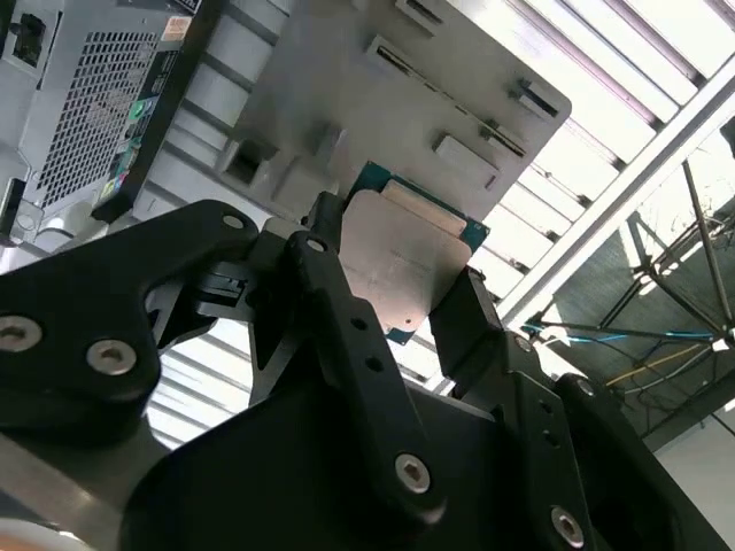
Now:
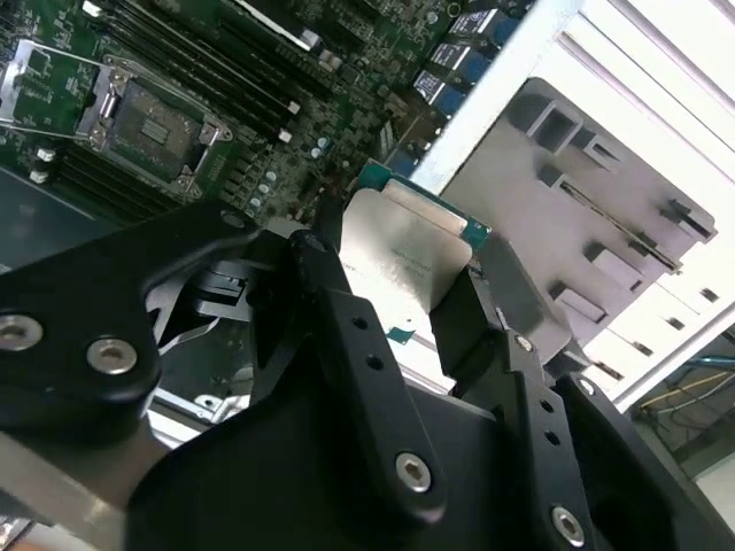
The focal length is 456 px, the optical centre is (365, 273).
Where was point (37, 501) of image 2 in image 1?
on the gripper
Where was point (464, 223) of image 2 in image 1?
moved
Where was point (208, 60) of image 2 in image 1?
out of view
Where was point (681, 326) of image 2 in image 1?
[557, 237]
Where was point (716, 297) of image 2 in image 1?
[591, 201]
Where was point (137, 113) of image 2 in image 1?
out of view
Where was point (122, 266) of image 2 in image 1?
on the gripper
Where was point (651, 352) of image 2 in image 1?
[529, 270]
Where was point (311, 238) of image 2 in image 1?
on the gripper
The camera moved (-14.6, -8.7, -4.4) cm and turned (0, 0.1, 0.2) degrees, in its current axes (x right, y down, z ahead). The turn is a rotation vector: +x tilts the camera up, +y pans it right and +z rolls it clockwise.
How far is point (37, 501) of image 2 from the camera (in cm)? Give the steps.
Match in image 1: it moves with the camera, so can't triangulate
Depth by eye ≈ 5.6 cm
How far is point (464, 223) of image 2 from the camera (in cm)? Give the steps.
Match in image 1: it moved, so can't triangulate
Depth by eye ≈ 14.0 cm
